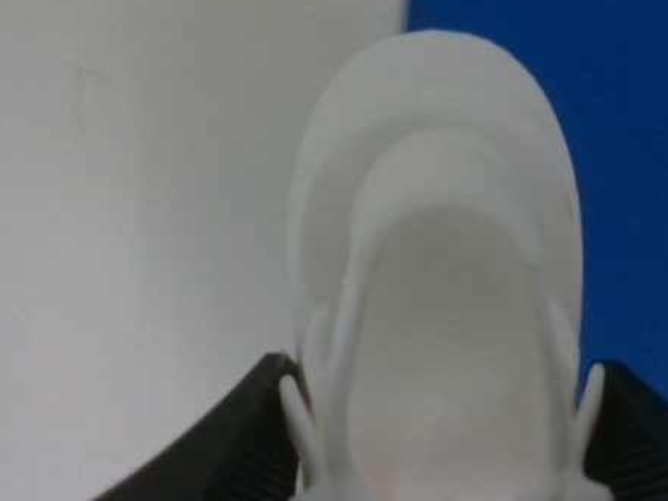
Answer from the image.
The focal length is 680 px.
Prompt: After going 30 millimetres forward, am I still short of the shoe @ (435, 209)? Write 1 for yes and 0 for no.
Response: 0

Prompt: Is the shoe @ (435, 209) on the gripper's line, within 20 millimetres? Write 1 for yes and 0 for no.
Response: 0

